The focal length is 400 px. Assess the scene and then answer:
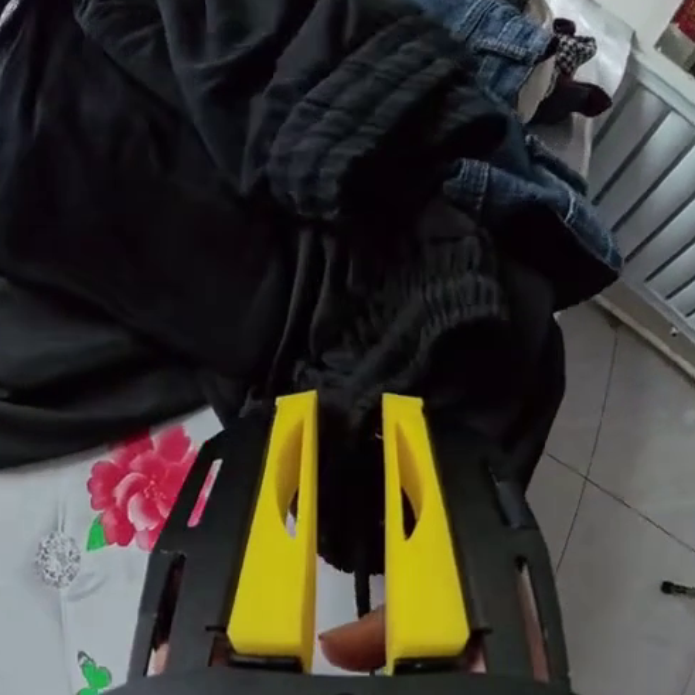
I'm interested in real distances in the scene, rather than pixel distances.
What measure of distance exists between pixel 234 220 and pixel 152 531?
0.682 ft

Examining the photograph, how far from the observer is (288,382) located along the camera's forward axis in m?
0.23

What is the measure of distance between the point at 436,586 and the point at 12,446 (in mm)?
303

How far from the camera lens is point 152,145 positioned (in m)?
0.24

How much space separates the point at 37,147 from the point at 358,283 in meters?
0.26

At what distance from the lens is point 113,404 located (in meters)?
0.25

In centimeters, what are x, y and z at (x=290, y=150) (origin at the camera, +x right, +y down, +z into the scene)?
(-2.7, -9.9, 18.8)

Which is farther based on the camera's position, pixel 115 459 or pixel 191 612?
pixel 115 459

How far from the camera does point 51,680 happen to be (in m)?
0.16

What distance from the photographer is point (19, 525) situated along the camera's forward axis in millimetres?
203

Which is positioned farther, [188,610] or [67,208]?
[67,208]

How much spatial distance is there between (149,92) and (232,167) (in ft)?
0.37

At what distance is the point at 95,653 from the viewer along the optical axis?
6.89 inches

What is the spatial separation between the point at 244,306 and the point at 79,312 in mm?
139

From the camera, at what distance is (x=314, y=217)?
0.20m

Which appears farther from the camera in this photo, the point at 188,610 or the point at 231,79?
the point at 231,79

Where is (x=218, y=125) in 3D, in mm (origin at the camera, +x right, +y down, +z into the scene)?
(-74, -134, 212)

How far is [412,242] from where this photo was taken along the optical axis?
0.686ft

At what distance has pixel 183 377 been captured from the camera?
0.868 feet

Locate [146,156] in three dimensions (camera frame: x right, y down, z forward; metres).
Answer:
(-0.134, -0.135, 0.238)

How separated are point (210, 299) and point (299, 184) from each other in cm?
9.9
